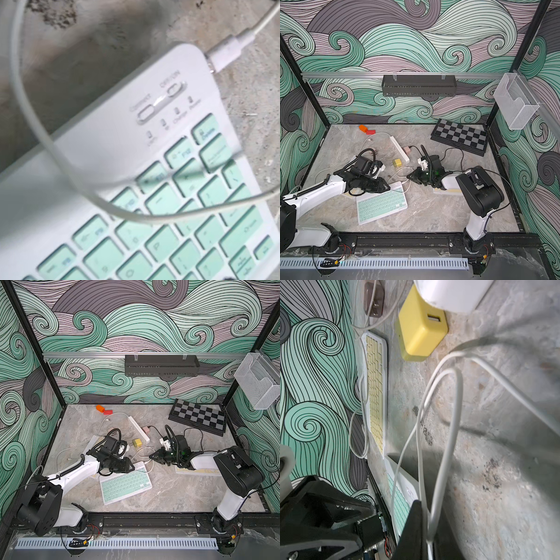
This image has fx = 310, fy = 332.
Quick sanity check: the keyboard at 26,229 more than 10 cm out from the camera? True or false?
True
Can you tell how far pixel 18,3 is from the camera? Measure in cm.
13.0 cm
What's the distance from my viewpoint to pixel 161,134? Measure in cm.
15.3 cm
distance from pixel 20,187 to the keyboard at 26,229? Measure in cm.
1.7 cm
depth check: pixel 20,187 vs pixel 193,225, which is farther
Pixel 193,225
